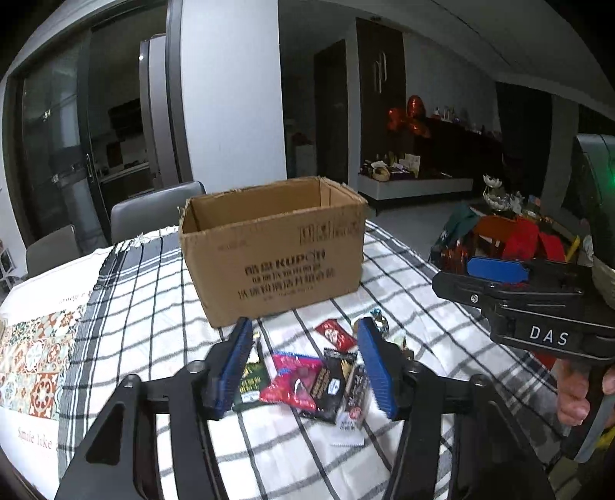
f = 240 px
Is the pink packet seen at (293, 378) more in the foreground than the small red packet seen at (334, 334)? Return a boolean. True
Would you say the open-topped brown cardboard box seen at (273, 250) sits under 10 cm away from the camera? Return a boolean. False
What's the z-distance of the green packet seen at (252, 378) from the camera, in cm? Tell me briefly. Approximately 23.8 cm.
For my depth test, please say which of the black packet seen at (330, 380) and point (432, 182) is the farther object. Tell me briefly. Point (432, 182), I'd say.
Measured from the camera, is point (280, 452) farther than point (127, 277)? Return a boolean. False
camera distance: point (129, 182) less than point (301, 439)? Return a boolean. False
